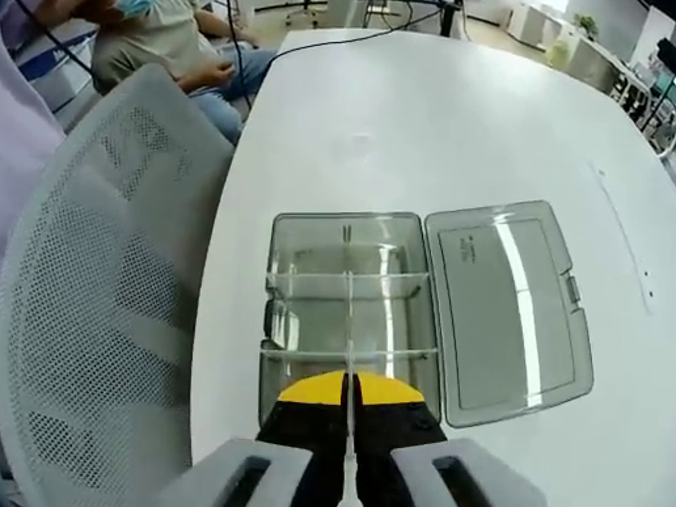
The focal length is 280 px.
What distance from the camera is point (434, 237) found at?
21.2cm

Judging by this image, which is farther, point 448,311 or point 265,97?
point 265,97

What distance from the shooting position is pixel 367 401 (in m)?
0.085

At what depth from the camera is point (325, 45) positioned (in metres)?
0.472

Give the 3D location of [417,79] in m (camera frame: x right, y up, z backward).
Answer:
(0.137, 0.303, -0.398)

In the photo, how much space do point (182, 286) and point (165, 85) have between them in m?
0.220

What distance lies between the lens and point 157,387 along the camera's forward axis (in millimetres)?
192

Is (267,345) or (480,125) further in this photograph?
(480,125)

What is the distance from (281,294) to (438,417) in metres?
0.144

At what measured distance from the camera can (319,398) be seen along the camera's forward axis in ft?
0.280

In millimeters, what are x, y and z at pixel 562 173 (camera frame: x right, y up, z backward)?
(342, 121, -305)

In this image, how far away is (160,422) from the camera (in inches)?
6.95

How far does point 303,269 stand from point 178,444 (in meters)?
0.211

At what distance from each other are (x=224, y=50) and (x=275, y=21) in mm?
2792

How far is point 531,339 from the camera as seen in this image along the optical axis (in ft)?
0.508

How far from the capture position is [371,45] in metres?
0.473

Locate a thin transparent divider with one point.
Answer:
[350,324]

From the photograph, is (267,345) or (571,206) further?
(571,206)
